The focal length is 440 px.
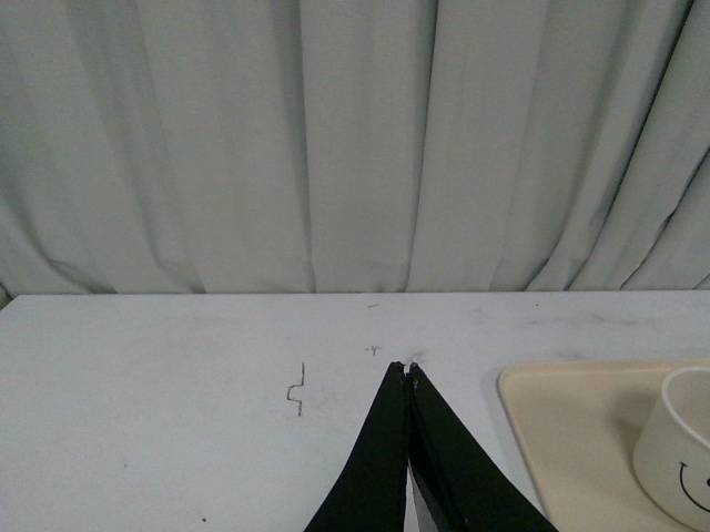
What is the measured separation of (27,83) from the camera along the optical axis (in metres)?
0.404

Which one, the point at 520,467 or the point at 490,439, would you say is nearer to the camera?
the point at 520,467

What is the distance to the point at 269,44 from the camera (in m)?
0.396

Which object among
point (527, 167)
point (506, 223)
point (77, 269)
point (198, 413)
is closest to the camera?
point (198, 413)

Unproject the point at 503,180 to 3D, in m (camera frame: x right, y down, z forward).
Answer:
(0.159, -0.099, 0.473)

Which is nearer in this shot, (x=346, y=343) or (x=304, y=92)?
(x=304, y=92)

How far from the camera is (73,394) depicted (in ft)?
1.467

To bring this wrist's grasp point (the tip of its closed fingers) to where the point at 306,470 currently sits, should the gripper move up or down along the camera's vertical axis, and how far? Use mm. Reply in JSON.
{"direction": "down", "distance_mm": 145}

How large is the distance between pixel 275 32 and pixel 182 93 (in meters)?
0.104

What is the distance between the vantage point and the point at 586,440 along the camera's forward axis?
38.9 cm

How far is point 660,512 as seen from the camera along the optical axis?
0.333m

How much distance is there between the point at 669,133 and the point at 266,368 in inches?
18.82

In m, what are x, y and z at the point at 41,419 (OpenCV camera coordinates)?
(-0.299, 0.141, 0.419)

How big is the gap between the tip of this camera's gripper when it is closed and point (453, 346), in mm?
417

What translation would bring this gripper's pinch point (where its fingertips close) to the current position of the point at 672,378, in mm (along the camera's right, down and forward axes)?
(236, 60, 235)

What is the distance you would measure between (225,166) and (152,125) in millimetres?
81

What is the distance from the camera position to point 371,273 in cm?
55.8

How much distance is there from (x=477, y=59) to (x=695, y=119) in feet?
0.757

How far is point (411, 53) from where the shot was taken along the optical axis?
394mm

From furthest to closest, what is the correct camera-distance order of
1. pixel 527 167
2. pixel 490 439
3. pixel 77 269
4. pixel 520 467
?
pixel 77 269
pixel 527 167
pixel 490 439
pixel 520 467

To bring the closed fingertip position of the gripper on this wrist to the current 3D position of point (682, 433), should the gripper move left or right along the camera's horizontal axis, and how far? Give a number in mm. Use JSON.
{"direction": "right", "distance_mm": 215}

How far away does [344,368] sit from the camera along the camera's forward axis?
47.4 centimetres

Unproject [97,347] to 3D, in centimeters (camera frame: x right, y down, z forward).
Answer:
(-29.6, 8.6, 50.6)

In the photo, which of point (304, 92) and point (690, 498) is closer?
point (690, 498)

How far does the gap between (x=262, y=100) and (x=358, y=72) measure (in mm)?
96

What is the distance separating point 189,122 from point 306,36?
0.140 metres

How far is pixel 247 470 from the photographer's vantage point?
37.1cm
